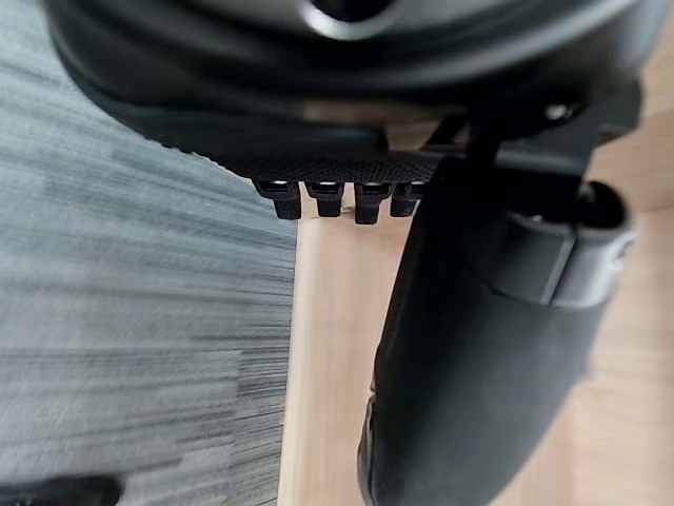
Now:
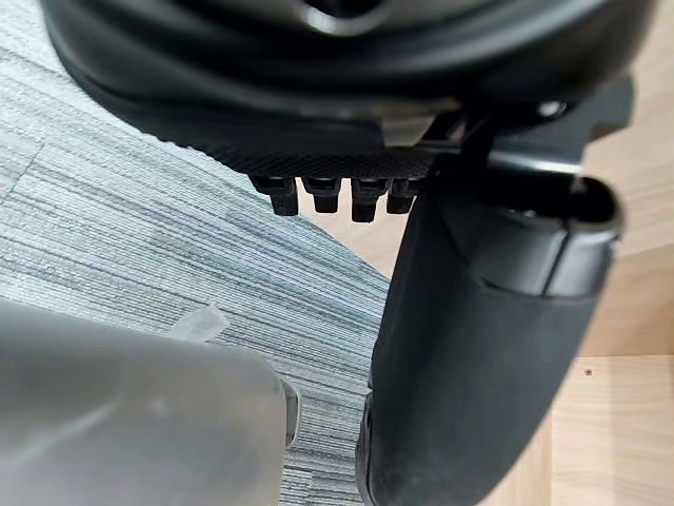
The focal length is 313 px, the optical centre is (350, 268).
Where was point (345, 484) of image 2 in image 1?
[260, 352]
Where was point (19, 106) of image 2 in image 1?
out of view
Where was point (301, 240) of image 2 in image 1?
[189, 170]
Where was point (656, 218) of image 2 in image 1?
hidden
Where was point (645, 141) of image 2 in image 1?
hidden
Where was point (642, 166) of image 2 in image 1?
hidden
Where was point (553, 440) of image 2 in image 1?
hidden
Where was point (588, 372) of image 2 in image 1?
hidden
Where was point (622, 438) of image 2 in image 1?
hidden
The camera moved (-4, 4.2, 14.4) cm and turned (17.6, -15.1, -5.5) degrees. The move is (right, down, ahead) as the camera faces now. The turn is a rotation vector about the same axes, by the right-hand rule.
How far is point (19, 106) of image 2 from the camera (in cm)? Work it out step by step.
In image 1: out of view, so can't triangulate
Estimated depth ~ 39.5 cm
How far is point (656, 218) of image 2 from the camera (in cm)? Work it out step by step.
In image 1: hidden, so can't triangulate
Estimated depth ~ 27.9 cm
